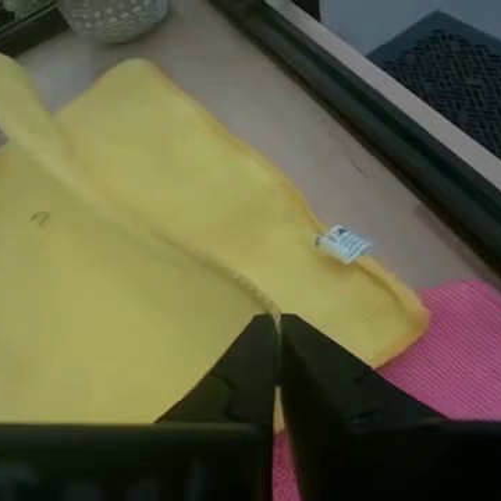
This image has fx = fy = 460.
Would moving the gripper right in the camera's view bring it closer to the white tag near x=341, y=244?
Yes.
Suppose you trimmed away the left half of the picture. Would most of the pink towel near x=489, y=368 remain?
Yes.
